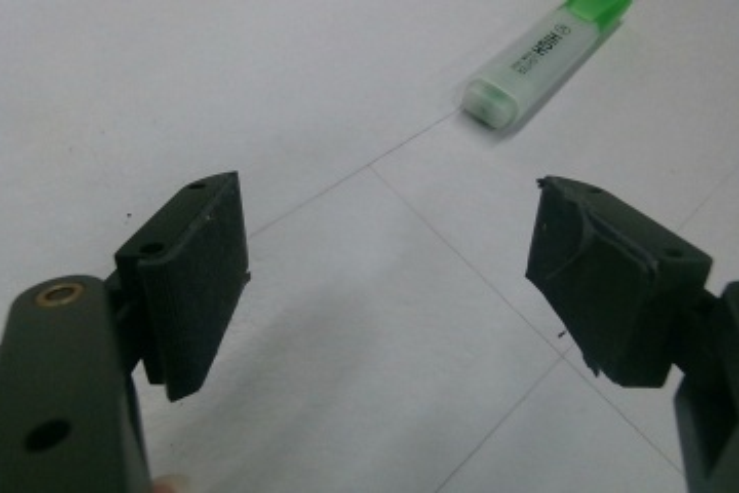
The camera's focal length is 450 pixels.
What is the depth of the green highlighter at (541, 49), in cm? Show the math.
Real size ≈ 2.4 cm
Opposite edges: (526, 34), (566, 73)
Size in the image = √((566 − 526)² + (73 − 34)²) = 56 px
Distance from the camera = focal length × real size ÷ size in the image = 450 × 2.4 ÷ 56 = 19.3 cm
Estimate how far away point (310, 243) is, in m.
0.149
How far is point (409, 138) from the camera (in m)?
0.176
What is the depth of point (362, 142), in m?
0.173
